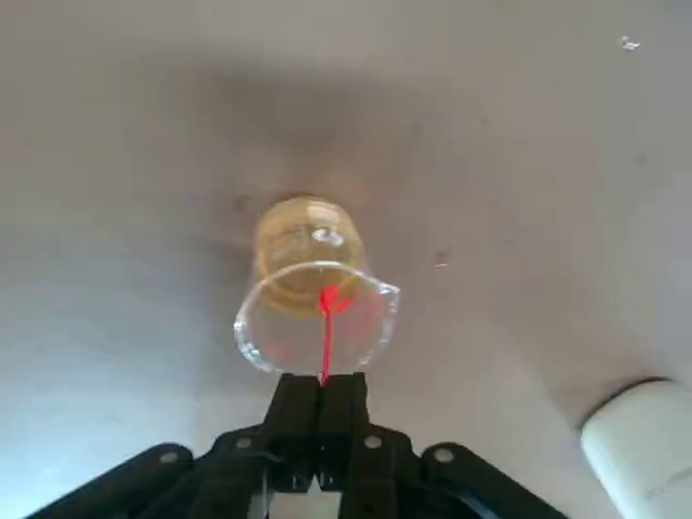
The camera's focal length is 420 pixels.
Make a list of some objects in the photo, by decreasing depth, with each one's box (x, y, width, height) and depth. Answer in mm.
- white container: [582, 380, 110, 139], 380 mm
- clear glass beaker: [234, 197, 166, 177], 213 mm

